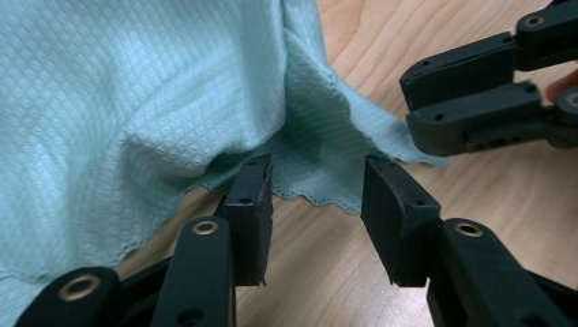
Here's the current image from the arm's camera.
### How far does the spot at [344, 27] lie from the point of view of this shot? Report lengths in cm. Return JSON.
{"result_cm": 17.4}

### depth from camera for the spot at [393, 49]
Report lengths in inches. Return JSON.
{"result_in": 6.7}

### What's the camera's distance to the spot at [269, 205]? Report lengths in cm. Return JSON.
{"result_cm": 8.8}

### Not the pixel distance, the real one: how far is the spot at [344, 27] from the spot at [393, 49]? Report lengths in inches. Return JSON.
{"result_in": 1.2}

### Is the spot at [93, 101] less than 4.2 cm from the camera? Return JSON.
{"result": false}

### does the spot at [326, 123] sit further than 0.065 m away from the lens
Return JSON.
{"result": true}

